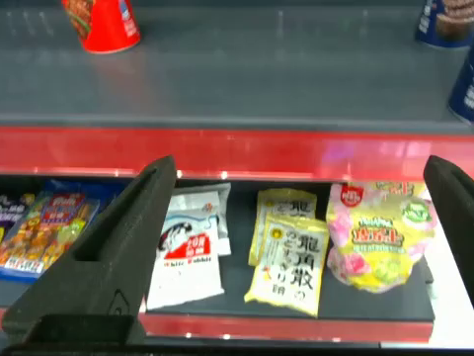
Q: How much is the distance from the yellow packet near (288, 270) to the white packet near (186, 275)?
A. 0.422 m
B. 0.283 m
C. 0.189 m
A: C.
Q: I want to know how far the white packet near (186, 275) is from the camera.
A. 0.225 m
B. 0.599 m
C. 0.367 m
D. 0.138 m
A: B.
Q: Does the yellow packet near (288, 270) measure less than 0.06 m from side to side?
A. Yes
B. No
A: B.
